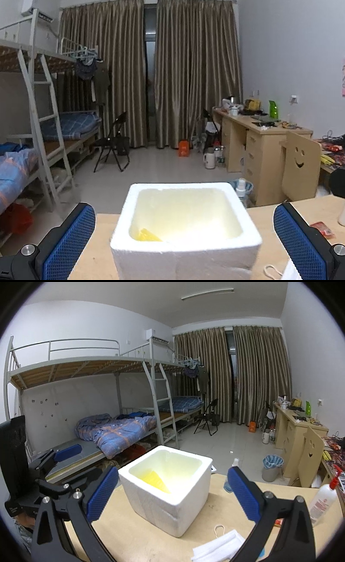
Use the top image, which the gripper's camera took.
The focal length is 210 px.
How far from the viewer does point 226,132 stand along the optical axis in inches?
106.83

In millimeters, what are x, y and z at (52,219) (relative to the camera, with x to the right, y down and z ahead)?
(-1084, 702, 1584)

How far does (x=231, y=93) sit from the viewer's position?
3.502 metres

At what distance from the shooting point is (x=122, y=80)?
343.4cm

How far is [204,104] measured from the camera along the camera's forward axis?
11.710 feet

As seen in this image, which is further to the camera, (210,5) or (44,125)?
(210,5)

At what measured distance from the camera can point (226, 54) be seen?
3380mm

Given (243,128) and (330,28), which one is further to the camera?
(243,128)

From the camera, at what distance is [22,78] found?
94.13 inches

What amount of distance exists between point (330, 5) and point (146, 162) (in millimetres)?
2923

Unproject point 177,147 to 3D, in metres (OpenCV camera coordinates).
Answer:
(0.082, 0.124, 3.642)

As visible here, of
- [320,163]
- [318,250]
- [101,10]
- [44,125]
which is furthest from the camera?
[101,10]

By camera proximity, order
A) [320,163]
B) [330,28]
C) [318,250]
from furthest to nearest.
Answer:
[330,28], [320,163], [318,250]

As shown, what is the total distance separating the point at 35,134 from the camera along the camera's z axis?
152.7 cm

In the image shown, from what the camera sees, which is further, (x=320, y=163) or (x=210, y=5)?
(x=210, y=5)

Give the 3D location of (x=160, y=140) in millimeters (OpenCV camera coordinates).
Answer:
(-196, 12, 3660)

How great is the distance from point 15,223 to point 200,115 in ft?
10.071

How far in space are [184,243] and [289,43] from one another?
2401 millimetres

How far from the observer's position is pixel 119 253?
0.207 m

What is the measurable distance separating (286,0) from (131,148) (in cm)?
330.3

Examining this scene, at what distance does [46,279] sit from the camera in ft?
0.205

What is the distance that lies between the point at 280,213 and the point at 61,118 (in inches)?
138.97

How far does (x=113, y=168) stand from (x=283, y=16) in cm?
290.4
